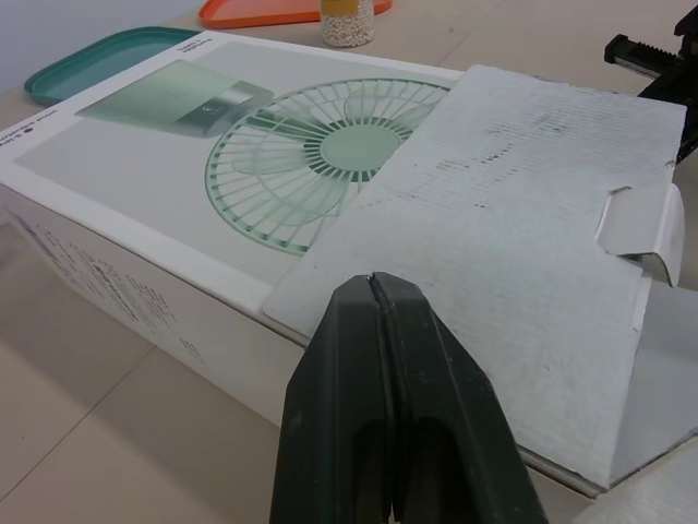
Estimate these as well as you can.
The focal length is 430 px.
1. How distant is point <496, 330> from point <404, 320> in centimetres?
Around 3.4 centimetres.
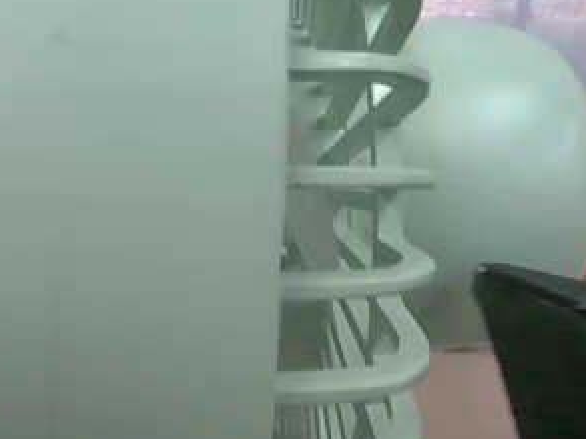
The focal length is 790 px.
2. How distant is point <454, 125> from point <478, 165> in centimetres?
Around 0.6 centimetres.
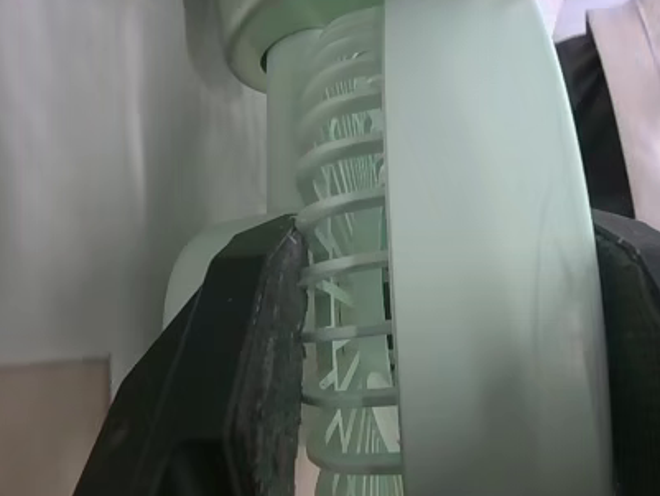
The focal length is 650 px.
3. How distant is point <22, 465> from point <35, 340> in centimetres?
Around 1.9 centimetres.
